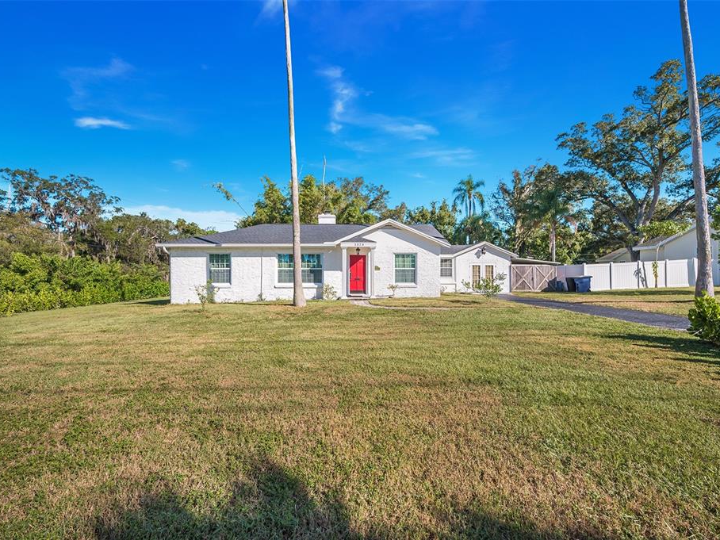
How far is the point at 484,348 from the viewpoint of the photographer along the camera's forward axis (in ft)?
20.5

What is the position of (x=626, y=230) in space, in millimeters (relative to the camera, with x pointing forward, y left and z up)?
(37528, -28562, 4242)

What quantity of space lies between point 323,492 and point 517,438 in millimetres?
1738

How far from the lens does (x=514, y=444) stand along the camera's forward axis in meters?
2.91

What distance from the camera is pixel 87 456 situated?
111 inches

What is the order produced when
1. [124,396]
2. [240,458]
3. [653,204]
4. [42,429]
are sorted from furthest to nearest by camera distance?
[653,204] → [124,396] → [42,429] → [240,458]

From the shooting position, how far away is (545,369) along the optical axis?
4.96 metres

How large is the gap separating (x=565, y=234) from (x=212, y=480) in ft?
134

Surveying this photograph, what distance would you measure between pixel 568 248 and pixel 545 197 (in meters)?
9.02

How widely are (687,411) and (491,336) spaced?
3.88 meters

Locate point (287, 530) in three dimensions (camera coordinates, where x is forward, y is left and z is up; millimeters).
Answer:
(2030, 422, -1519)

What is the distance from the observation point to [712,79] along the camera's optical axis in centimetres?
2551

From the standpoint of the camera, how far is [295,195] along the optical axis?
1339 centimetres

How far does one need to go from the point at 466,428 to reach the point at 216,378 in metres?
3.30

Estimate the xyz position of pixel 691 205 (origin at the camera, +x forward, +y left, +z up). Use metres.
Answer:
(30.56, -29.00, 5.60)

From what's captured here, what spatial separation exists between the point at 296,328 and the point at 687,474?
7383 mm

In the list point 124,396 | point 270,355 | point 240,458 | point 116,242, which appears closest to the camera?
point 240,458

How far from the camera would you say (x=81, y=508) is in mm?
2213

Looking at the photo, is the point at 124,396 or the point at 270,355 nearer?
the point at 124,396

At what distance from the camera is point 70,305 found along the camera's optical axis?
16628mm

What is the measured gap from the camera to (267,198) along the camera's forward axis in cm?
3124

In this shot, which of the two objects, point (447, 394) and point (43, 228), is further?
point (43, 228)

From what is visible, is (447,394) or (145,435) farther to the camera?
(447,394)
